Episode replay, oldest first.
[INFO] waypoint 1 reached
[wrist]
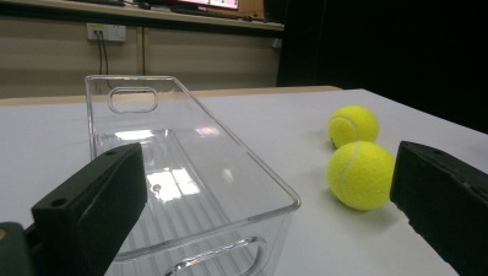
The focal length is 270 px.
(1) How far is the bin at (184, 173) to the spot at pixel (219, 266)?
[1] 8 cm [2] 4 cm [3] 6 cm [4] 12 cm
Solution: 4
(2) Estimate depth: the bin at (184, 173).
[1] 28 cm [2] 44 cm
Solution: 1
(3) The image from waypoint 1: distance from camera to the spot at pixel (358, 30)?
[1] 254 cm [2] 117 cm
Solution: 2
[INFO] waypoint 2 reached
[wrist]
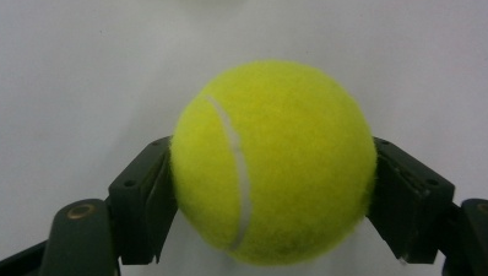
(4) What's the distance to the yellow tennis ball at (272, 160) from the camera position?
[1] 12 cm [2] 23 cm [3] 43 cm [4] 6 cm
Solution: 4
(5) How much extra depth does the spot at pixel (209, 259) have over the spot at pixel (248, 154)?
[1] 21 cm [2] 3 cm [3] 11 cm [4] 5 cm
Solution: 4
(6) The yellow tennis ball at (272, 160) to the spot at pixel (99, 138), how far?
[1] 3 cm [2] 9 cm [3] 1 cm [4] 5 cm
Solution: 2
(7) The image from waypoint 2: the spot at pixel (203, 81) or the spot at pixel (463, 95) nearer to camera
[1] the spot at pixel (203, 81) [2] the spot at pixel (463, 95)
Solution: 1
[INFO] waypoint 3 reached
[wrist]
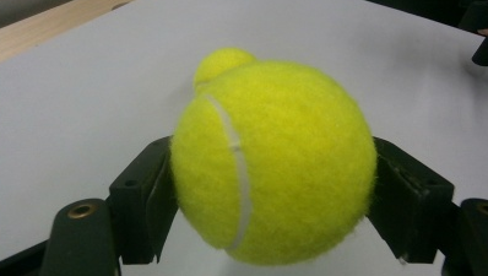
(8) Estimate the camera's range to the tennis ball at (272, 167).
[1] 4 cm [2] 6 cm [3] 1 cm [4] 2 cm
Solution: 2
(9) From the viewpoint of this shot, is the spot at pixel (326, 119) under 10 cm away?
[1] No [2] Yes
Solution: 2
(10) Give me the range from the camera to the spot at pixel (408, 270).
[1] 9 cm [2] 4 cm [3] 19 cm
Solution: 3
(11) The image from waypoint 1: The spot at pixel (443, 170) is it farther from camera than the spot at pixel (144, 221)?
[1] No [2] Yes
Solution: 1
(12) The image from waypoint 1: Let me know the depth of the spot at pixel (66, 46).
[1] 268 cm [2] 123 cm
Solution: 2
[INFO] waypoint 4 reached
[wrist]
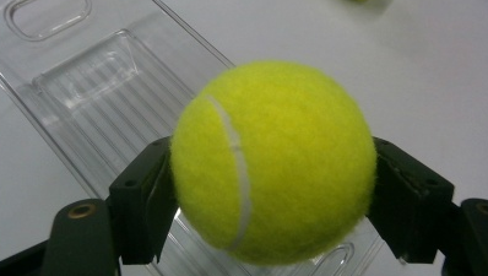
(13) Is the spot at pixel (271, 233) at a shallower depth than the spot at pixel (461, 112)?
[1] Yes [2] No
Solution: 1
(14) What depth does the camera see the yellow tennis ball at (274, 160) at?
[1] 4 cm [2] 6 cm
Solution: 2
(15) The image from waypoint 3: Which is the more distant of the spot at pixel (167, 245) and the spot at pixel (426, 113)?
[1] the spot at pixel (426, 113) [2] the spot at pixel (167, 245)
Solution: 1
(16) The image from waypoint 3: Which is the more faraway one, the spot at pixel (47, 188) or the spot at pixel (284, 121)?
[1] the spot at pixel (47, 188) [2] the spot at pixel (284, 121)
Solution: 1
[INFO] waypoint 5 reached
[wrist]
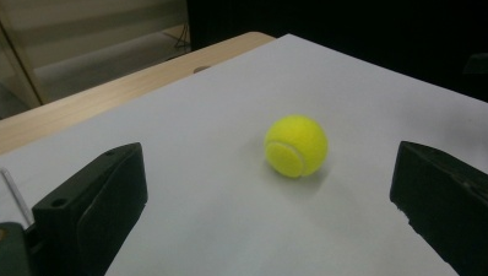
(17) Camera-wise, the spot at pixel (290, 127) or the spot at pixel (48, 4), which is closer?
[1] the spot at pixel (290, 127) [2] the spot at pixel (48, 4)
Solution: 1
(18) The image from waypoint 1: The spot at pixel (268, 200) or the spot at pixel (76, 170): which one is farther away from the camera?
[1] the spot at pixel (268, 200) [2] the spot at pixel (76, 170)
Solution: 2
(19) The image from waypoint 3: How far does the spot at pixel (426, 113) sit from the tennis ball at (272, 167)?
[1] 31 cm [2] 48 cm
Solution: 1
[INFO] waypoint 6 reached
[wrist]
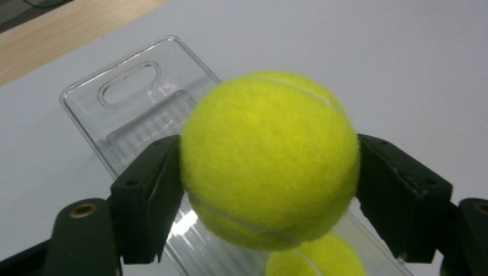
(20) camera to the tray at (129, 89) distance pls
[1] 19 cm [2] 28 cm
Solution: 2
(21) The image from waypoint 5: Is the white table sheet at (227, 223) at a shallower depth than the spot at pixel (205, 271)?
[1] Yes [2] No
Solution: 2
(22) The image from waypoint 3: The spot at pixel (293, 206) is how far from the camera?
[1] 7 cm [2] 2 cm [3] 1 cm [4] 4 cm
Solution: 1
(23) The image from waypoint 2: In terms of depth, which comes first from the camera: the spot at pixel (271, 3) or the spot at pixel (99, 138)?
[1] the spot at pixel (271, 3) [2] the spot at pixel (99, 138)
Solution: 2
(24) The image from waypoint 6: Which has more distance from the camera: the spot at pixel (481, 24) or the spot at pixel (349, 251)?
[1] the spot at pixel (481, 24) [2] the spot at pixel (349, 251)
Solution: 1
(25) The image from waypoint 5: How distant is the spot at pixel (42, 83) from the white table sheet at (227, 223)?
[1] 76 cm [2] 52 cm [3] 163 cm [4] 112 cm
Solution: 3
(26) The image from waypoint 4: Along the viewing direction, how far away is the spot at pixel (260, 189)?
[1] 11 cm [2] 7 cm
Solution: 2
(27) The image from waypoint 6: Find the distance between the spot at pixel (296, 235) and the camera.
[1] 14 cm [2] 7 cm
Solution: 2
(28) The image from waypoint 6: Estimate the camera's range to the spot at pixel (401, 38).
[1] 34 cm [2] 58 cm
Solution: 1
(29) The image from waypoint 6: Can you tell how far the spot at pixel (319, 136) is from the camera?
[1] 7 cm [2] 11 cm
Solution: 1
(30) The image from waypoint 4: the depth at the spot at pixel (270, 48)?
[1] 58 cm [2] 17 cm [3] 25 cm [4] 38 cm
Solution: 3
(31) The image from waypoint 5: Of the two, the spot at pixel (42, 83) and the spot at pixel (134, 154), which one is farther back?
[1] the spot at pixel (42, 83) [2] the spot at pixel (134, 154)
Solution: 1
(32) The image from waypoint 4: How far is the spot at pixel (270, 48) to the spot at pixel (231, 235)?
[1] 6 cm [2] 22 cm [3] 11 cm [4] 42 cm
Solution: 2
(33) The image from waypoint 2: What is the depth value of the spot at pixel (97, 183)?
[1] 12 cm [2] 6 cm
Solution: 1
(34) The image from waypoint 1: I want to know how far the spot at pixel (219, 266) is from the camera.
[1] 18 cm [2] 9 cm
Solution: 1
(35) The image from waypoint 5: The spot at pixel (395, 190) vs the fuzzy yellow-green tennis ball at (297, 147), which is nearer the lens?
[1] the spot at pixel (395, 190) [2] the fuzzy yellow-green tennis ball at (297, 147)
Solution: 1
